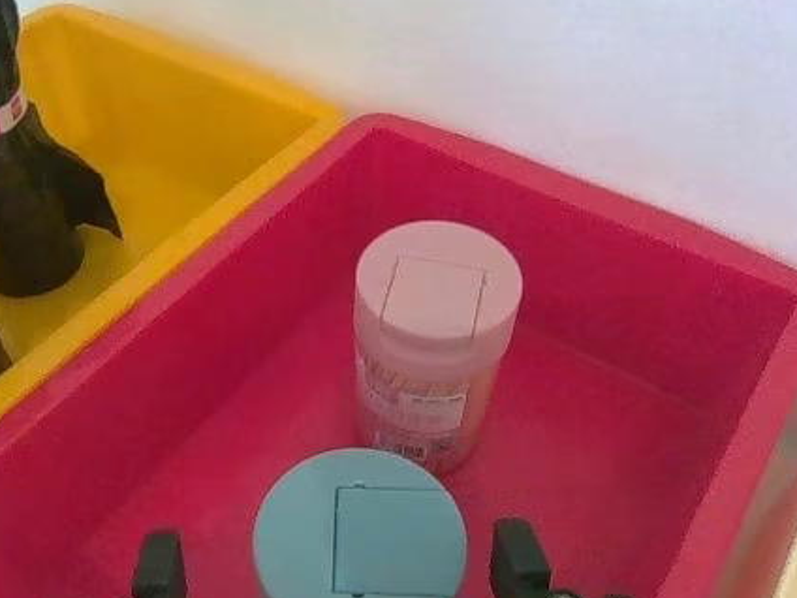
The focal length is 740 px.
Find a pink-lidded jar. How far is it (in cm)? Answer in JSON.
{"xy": [437, 337], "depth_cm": 20.9}
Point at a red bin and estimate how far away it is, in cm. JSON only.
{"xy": [587, 196], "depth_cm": 26.6}
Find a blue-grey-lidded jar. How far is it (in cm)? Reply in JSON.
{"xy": [361, 544], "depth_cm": 16.8}
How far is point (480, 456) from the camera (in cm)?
27.6
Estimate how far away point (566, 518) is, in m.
0.26
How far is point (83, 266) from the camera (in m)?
0.34
